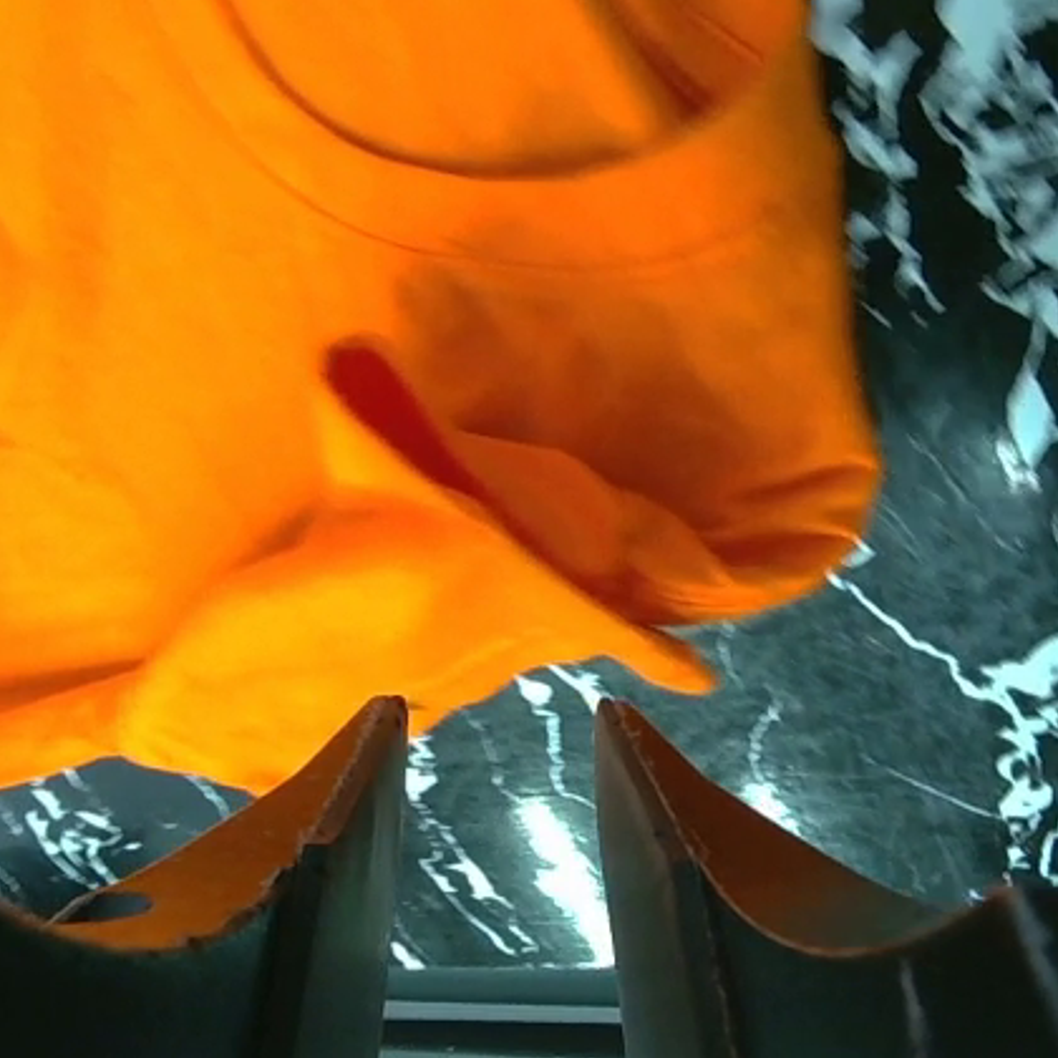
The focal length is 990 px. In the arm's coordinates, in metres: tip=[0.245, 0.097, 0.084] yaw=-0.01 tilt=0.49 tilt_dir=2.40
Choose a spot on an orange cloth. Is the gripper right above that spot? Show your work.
Orange cloth: at (205, 364)
Spot straight below the gripper: (583, 586)
Error right in the picture ~ -0.100 m
Error up in the picture ~ 0.022 m
Picture right, in the arm's axes = (cos(yaw), sin(yaw)) = (cos(-0.01), sin(-0.01)) = (1.000, -0.010)
Picture up, in the arm's axes = (-sin(yaw), cos(yaw)) = (0.010, 1.000)
Move = error right * picture right + error up * picture up = -0.100 * (1.000, -0.010) + 0.022 * (0.010, 1.000) = (-0.100, 0.023) m
New position = tip + move = (0.245, 0.097) + (-0.100, 0.023) = (0.145, 0.120) m
Distance to move = sqrt((-0.100)**2 + 0.023**2) = 0.103 m
Lined up (within 0.02 m)? 0.103 >= 0.02, so no
